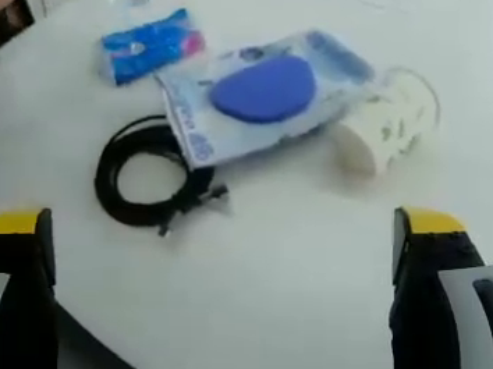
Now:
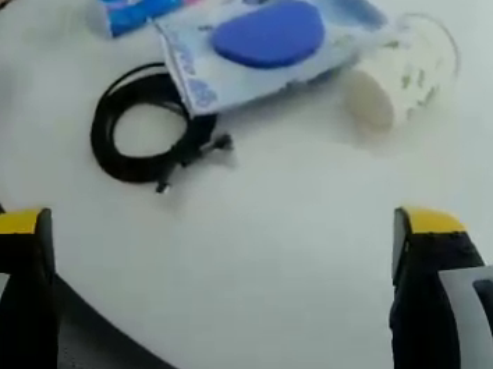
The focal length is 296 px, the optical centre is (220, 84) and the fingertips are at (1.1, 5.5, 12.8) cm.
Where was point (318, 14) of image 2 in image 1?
[310, 70]
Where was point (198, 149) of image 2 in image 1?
[197, 198]
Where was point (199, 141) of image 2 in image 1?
[198, 191]
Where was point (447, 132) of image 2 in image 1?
[428, 176]
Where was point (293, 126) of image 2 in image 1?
[285, 175]
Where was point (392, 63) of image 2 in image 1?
[373, 118]
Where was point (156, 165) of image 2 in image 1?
[158, 211]
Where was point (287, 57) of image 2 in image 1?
[280, 113]
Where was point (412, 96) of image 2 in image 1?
[393, 147]
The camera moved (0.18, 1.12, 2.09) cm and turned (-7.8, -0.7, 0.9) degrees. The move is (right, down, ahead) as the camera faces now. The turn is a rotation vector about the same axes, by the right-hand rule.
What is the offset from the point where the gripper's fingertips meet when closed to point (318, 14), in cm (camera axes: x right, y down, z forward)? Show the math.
Match in image 1: (310, 70)
Lens distortion: too large to triangulate
Depth by eye: about 26.9 cm
Right of the camera: about 9.5 cm
Down from the camera: about -6.7 cm
Offset = (right, down, depth) - fingertips = (9.5, -6.7, 26.9) - (1.1, 5.5, 12.8) = (8.4, -12.2, 14.1) cm
Between the fingers? no
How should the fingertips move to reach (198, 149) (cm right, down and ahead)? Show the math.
Match in image 1: (197, 198)
Lens distortion: small
Without the rotation = (197, 198) rotated by (7.8, 0.7, -0.9) degrees = (203, 154)
Disparity in x = 203 - 198 = 5 px, too small to triangulate
Depth by eye: about 20.0 cm
Right of the camera = (x - centre x) * depth / focal length = (198 - 220) * 20.0 / 296 = -1.5 cm
Down from the camera = (y - centre y) * depth / focal length = (149 - 84) * 20.0 / 296 = 4.4 cm
Offset = (right, down, depth) - fingertips = (-1.5, 4.4, 20.0) - (1.1, 5.5, 12.8) = (-2.6, -1.1, 7.2) cm
Between the fingers? no
